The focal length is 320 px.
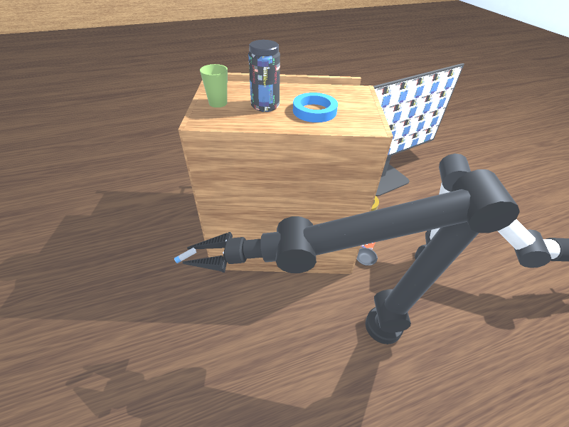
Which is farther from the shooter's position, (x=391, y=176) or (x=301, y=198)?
(x=391, y=176)

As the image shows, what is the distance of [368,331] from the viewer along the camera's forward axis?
98.3cm

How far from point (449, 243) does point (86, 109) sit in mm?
2092

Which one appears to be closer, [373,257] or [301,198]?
[301,198]

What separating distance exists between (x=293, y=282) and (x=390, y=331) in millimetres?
346

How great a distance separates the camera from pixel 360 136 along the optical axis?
2.452 feet

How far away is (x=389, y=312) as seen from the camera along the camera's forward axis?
887mm

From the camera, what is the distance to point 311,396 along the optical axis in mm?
862

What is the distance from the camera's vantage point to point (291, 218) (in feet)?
2.293

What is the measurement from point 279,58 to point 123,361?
91.2cm

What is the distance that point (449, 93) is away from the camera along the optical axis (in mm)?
1350

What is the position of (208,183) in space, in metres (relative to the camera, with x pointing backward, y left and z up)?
(-0.859, 0.202, 0.079)

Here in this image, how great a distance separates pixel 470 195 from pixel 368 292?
0.576 meters

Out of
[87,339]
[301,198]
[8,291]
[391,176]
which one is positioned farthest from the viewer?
[391,176]

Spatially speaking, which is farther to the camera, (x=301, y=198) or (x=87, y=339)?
(x=87, y=339)

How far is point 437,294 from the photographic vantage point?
1089 mm

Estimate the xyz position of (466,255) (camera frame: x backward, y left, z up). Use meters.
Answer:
(-1.210, -0.685, -0.159)

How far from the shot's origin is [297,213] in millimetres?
929

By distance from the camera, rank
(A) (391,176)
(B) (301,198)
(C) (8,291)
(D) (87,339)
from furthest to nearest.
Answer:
(A) (391,176) > (C) (8,291) > (D) (87,339) > (B) (301,198)

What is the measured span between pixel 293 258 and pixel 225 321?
467 mm

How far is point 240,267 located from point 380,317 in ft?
1.604

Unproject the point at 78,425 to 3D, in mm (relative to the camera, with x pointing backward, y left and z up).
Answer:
(-803, 513, -529)

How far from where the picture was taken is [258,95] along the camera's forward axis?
783mm
